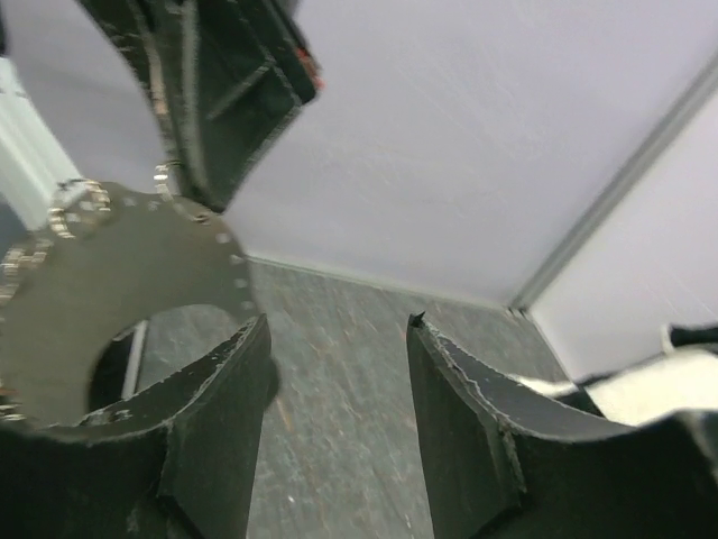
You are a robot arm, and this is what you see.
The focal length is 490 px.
- Now find how far point (524, 112) is from point (392, 131). Measure in mm.
- 212 mm
- the camera and point (392, 131) more than 1000 mm apart?
- nope
- How distant is point (158, 394) from point (527, 408)? Measure in mm.
- 63 mm
- Say which is more distant from the camera: point (527, 408) or point (652, 208).
- point (652, 208)
- Pick the nearer of point (288, 460) and point (158, 394).
- point (158, 394)
